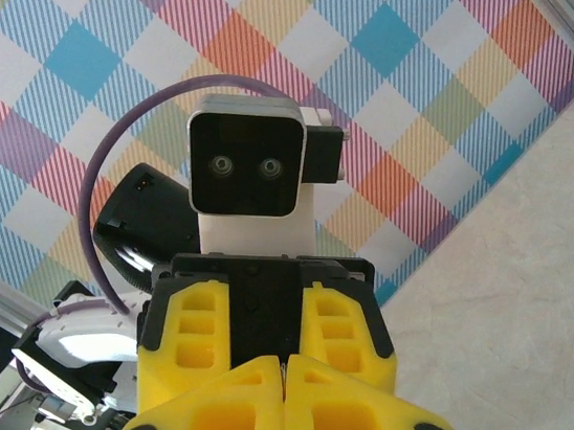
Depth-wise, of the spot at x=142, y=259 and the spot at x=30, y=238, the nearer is the spot at x=142, y=259.
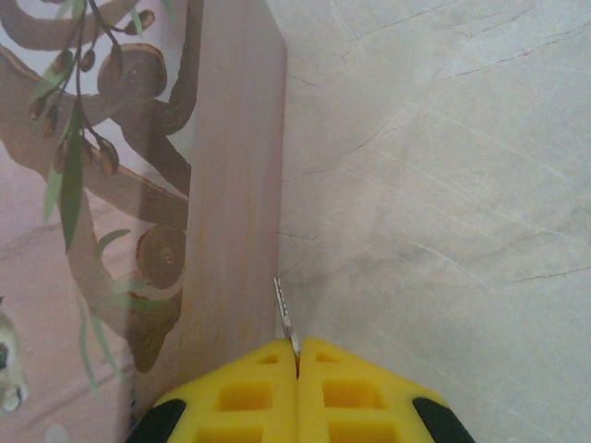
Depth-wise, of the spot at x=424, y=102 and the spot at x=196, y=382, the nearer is the spot at x=196, y=382.
